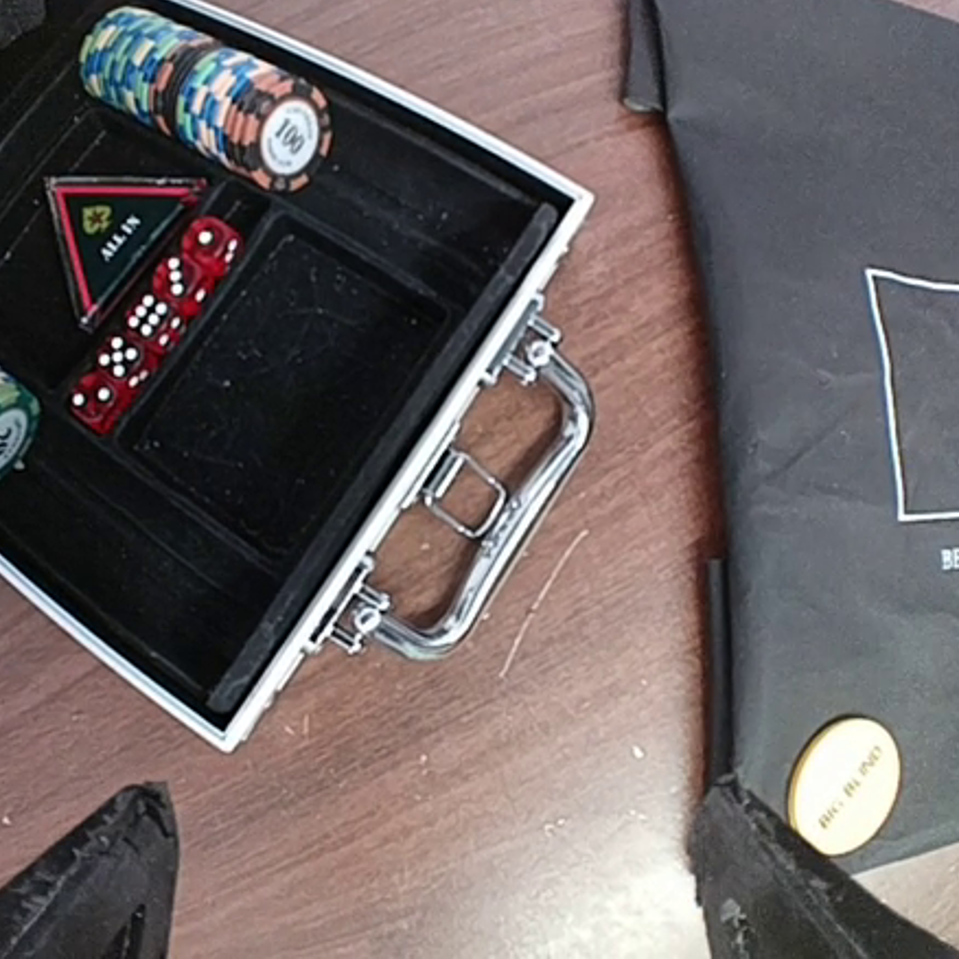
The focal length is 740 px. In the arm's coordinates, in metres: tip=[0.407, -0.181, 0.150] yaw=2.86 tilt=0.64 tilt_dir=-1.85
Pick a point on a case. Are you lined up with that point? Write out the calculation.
Case: at (200, 544)
Going straight down, the gripper lands at: (442, 702)
Offset right in the picture ≈ -0.078 m
Offset up in the picture ≈ 0.050 m
Picture right, in the arm's axes = (cos(yaw), sin(yaw)) = (cos(2.86), sin(2.86)) = (-0.961, 0.278)
Picture up, in the arm's axes = (-sin(yaw), cos(yaw)) = (-0.278, -0.961)
Move = offset right × picture right + offset up × picture up = -0.078 × (-0.961, 0.278) + 0.050 × (-0.278, -0.961) = (0.061, -0.070) m
Goal = tip + move = (0.407, -0.181) + (0.061, -0.070) = (0.468, -0.251) m
Distance to move = √(0.061² + (-0.070)²) = 0.093 m
Lined up (within 0.02 m)? 0.093 ≥ 0.02, so no
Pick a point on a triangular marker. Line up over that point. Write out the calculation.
Triangular marker: at (108, 220)
Going straight down, the gripper lands at: (442, 702)
Offset right in the picture ≈ -0.121 m
Offset up in the picture ≈ 0.166 m
Picture right, in the arm's axes = (cos(yaw), sin(yaw)) = (cos(2.86), sin(2.86)) = (-0.961, 0.278)
Picture up, in the arm's axes = (-sin(yaw), cos(yaw)) = (-0.278, -0.961)
Move = offset right × picture right + offset up × picture up = -0.121 × (-0.961, 0.278) + 0.166 × (-0.278, -0.961) = (0.070, -0.193) m
Goal = tip + move = (0.407, -0.181) + (0.070, -0.193) = (0.477, -0.374) m
Distance to move = √(0.070² + (-0.193)²) = 0.205 m
Lined up before the move (within 0.02 m)? 0.205 ≥ 0.02, so no
